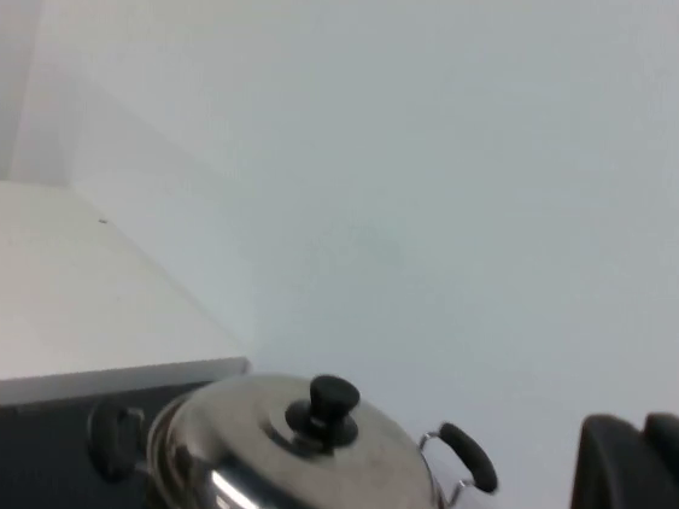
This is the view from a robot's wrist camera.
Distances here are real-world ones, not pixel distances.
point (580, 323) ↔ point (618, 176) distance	0.119 metres.
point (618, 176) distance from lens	0.561 metres.
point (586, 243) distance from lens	0.580 metres.
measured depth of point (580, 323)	0.585 metres.
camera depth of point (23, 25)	1.307 metres.
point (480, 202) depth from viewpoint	0.651 metres.
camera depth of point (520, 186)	0.622 metres.
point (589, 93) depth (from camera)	0.575 metres.
